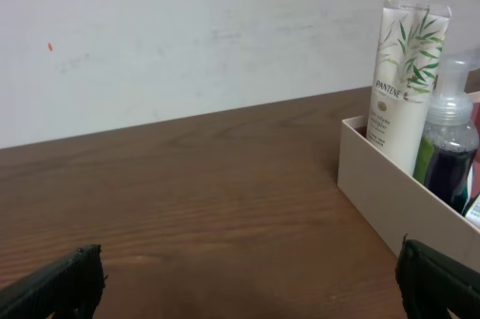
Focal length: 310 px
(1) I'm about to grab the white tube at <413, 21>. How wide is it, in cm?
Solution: about 4.9 centimetres
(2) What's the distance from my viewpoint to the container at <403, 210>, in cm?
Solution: about 26.1 centimetres
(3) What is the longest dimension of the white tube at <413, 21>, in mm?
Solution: about 126 millimetres
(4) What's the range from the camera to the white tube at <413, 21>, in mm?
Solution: about 239 millimetres
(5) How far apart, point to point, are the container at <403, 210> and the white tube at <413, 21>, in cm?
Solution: about 15.4 centimetres
